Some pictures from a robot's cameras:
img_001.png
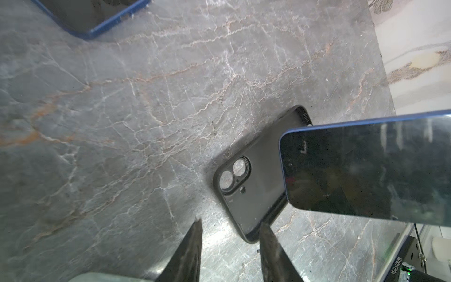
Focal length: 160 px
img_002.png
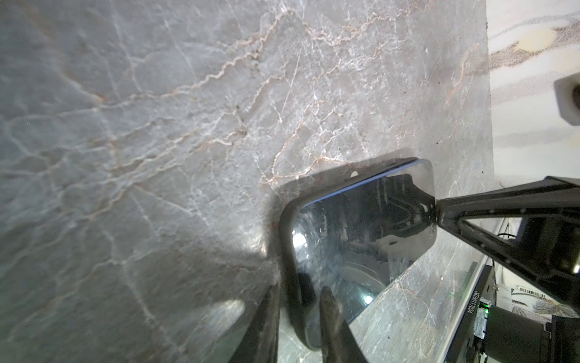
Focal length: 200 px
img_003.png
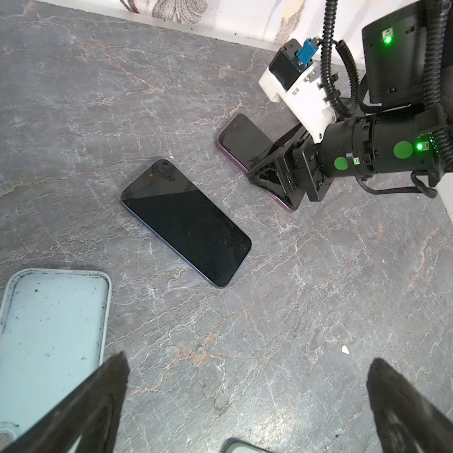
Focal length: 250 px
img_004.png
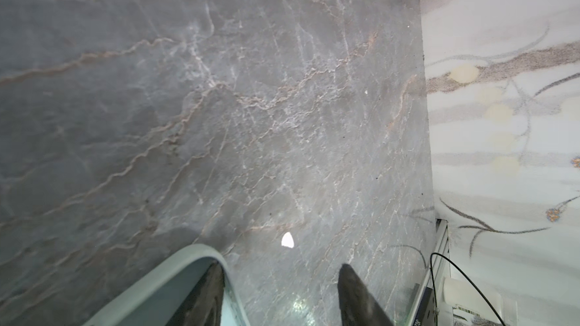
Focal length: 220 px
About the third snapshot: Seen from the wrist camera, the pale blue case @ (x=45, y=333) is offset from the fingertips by 17 cm to the left.
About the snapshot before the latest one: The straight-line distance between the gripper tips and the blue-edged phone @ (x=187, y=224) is 21 cm.
